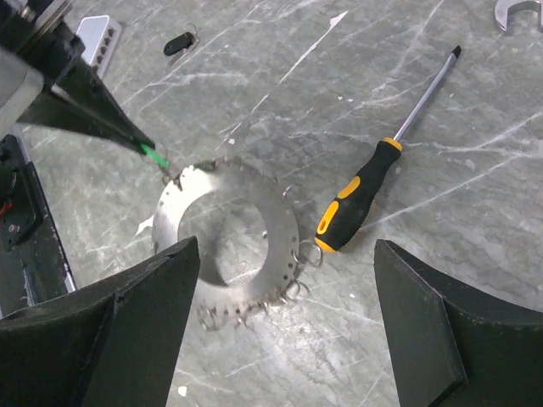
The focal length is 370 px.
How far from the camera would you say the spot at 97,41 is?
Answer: 54 cm.
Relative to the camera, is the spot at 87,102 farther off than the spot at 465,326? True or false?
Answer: True.
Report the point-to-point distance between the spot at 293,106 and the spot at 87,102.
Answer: 19 cm.
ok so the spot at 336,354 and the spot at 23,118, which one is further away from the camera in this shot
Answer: The spot at 336,354.
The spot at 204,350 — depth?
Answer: 34 cm.
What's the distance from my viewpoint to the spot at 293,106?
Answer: 37 cm.
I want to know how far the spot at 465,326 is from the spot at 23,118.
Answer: 24 cm.
